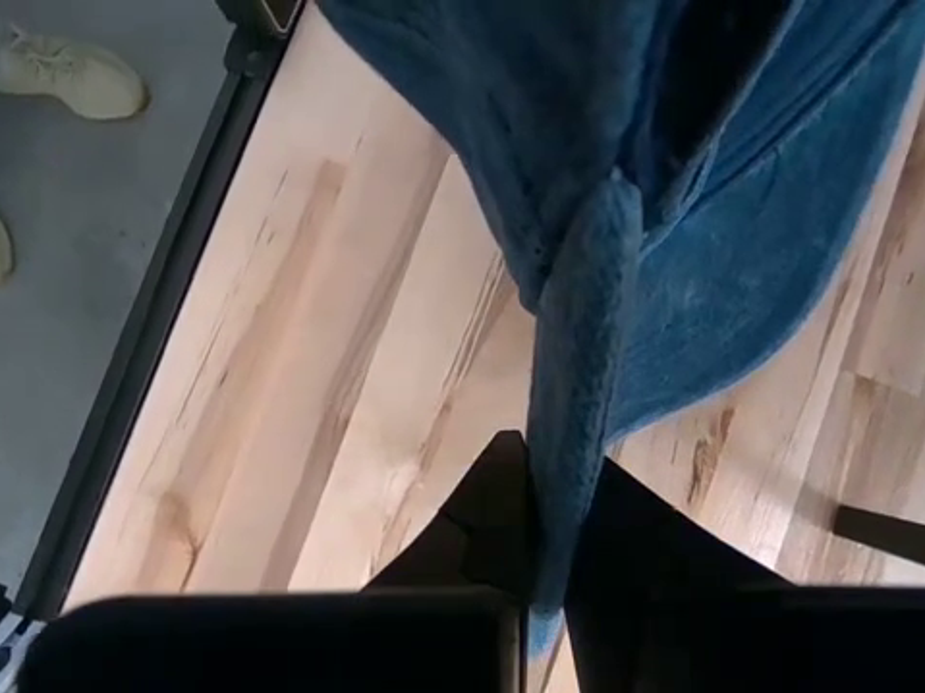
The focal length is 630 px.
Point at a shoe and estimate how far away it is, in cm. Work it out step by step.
Location: (45, 66)
Edge pixels: (57, 99), (74, 44)
Span in pixels = √((74 - 57)² + (99 - 44)²) = 58 px
True span ≈ 9.5 cm
Distance from the camera = focal length · true span / span in pixels = 630 · 9.5 / 58 = 103.2 cm
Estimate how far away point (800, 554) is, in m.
0.31
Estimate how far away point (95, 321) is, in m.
1.04
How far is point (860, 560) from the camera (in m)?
0.31
